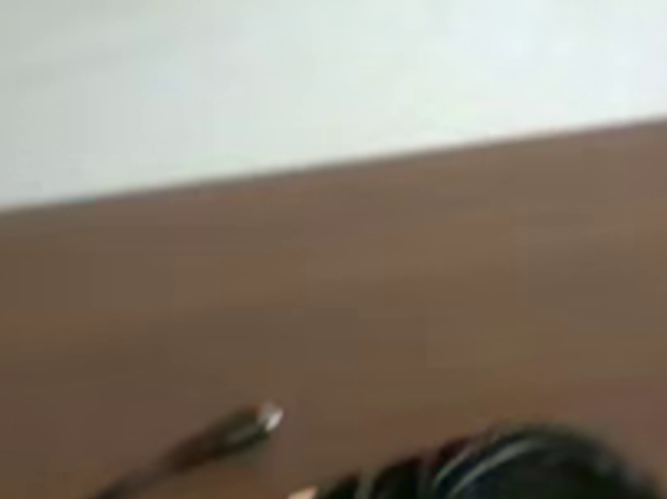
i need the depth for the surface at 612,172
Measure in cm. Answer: The distance from the camera to the surface at 612,172 is 66.3 centimetres.
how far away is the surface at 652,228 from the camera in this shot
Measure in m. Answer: In camera coordinates, the surface at 652,228 has a depth of 0.596 metres.
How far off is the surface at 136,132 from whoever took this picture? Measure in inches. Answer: From where the picture was taken, the surface at 136,132 is about 24.6 inches away.
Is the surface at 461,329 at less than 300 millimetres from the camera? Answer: No
